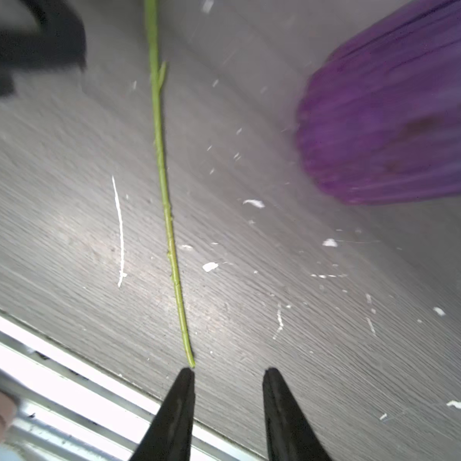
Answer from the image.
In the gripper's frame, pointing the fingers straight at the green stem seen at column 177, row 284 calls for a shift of 4 centimetres left and 4 centimetres down.
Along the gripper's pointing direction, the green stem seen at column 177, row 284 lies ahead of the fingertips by 11 centimetres.
